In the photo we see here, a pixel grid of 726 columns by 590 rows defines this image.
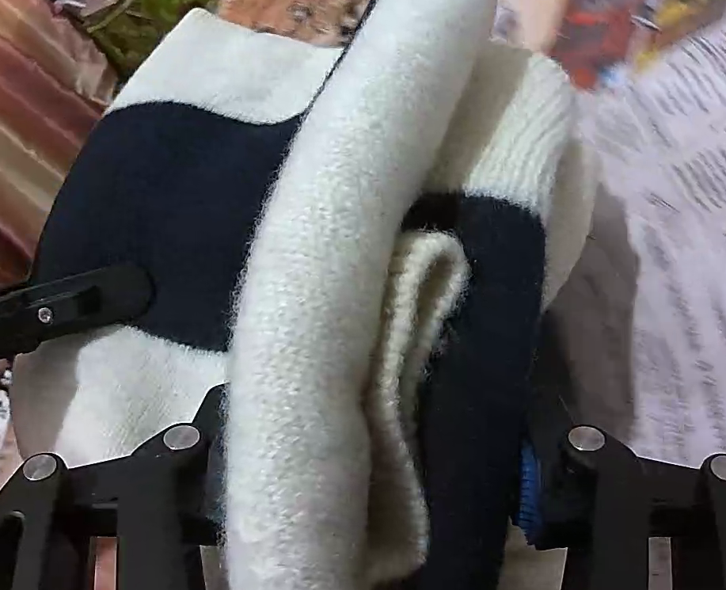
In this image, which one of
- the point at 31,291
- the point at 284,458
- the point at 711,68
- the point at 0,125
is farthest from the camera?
the point at 0,125

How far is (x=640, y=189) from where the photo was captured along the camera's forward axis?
16.9 centimetres

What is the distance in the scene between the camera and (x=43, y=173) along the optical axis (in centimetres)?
143.5

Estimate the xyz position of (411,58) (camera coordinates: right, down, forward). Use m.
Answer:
(0.009, -0.042, 0.080)

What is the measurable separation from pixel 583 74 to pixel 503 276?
0.588ft

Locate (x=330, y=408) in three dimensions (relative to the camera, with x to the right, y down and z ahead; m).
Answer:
(-0.005, 0.017, 0.071)

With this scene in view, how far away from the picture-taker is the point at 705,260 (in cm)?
14.3

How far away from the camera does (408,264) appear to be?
81 mm

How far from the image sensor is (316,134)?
0.254ft

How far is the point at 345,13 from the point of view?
472 mm

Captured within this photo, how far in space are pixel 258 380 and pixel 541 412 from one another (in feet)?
0.178

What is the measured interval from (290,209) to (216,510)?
0.163 ft

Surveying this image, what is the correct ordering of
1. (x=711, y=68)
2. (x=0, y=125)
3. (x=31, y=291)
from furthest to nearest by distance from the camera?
(x=0, y=125) → (x=711, y=68) → (x=31, y=291)

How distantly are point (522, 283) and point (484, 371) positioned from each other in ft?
0.060

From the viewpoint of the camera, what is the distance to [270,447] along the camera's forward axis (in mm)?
67

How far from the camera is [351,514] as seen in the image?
0.227ft

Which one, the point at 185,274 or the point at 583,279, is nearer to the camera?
the point at 185,274

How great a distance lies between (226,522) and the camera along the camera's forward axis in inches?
2.61

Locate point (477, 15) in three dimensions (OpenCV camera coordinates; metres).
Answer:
(0.024, -0.057, 0.088)

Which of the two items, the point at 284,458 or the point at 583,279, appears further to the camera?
the point at 583,279

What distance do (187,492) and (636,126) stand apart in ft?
0.694

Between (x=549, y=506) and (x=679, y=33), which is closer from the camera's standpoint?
(x=549, y=506)

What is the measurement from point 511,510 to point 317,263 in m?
0.056
